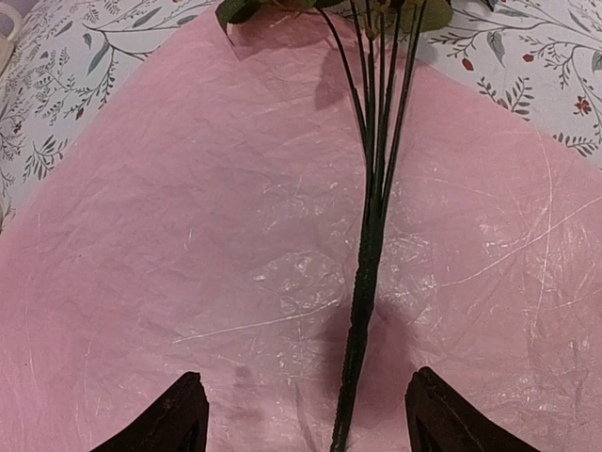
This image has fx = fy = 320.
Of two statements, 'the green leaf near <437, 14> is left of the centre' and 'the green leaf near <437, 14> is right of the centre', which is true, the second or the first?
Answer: The second
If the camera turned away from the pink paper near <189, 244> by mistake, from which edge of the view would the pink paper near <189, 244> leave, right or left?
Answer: Left
